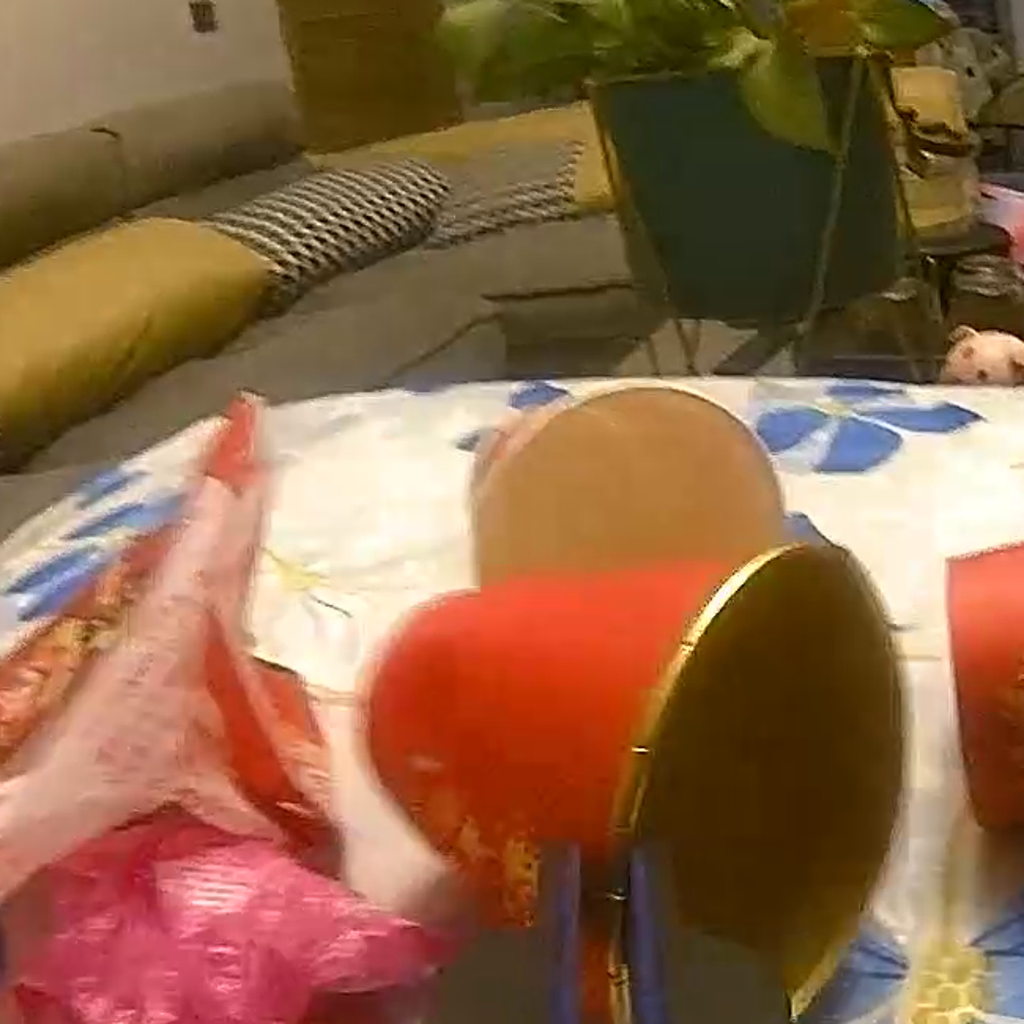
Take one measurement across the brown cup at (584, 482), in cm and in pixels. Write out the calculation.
Physical size ≈ 6.7 cm
Edge pixels: (469, 490), (773, 469)
Size in pixels = √((773 - 469)² + (490 - 469)²) = 305 px
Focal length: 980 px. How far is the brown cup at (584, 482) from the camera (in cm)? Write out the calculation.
Distance from the camera = focal length × physical size / size in pixels = 980 × 6.7 / 305 = 21.5 cm
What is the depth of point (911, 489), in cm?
30.7
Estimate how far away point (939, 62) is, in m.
2.626
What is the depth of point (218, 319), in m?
1.537
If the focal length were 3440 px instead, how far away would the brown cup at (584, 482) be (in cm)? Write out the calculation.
Distance from the camera = focal length × physical size / size in pixels = 3440 × 6.7 / 305 = 75.6 cm
